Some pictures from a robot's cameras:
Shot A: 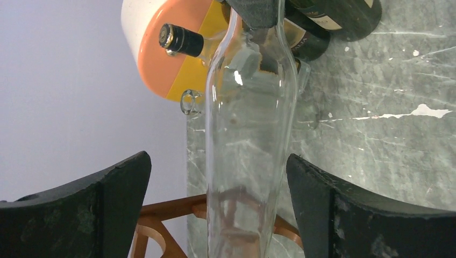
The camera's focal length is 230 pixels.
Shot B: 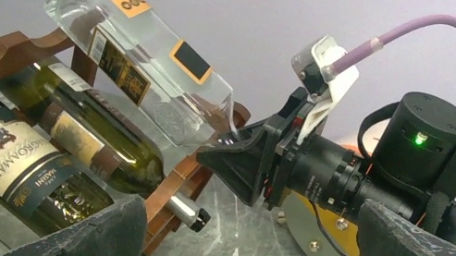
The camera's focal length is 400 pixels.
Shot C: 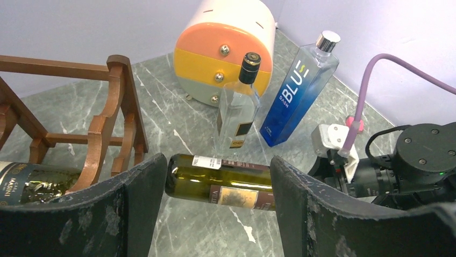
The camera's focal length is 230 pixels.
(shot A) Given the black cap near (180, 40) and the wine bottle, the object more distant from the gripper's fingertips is the wine bottle.
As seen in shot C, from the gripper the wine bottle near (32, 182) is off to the left.
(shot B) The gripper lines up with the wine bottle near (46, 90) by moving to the left.
